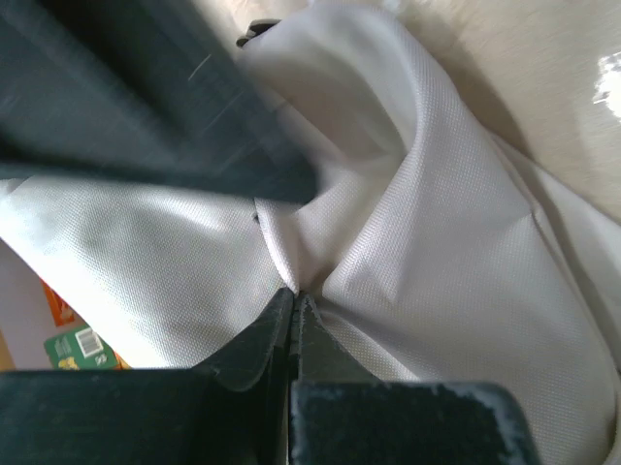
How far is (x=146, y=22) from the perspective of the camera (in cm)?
7.5

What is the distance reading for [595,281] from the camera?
0.492 feet

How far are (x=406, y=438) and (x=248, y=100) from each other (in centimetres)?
7.3

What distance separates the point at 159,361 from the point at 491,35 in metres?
0.189

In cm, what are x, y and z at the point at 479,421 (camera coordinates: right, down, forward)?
(1.4, 1.6, 3.1)

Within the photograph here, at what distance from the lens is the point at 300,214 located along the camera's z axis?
5.75 inches

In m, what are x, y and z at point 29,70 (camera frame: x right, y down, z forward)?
(-0.059, -0.034, 0.077)

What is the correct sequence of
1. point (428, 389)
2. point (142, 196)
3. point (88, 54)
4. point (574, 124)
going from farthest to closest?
point (142, 196) → point (574, 124) → point (88, 54) → point (428, 389)

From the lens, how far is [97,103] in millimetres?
80

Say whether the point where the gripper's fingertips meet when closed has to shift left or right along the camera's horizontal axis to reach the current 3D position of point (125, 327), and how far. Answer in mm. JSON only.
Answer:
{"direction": "left", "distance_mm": 69}

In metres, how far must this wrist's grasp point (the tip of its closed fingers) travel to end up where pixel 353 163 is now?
0.062

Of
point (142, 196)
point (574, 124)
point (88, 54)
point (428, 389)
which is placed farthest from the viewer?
point (142, 196)

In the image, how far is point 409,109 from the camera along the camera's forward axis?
151 millimetres

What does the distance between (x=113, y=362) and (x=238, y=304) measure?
0.420 metres

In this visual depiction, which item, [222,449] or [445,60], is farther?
[445,60]

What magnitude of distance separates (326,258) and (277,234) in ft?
0.072

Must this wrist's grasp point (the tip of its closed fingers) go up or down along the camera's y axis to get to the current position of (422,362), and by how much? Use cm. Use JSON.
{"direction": "down", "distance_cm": 2.4}

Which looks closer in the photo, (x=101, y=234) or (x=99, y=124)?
(x=99, y=124)

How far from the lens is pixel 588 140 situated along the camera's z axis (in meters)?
0.140

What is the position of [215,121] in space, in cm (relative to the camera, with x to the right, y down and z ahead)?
(-2.2, -2.5, 8.4)

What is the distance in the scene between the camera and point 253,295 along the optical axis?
6.28 inches

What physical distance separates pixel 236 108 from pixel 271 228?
0.206 feet

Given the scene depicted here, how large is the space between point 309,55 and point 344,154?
49mm

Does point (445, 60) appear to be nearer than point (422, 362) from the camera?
No

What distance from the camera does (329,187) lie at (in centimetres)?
15.1

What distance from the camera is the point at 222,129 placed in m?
0.085

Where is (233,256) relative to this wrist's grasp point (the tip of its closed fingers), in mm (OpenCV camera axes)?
(-27, -16, 13)
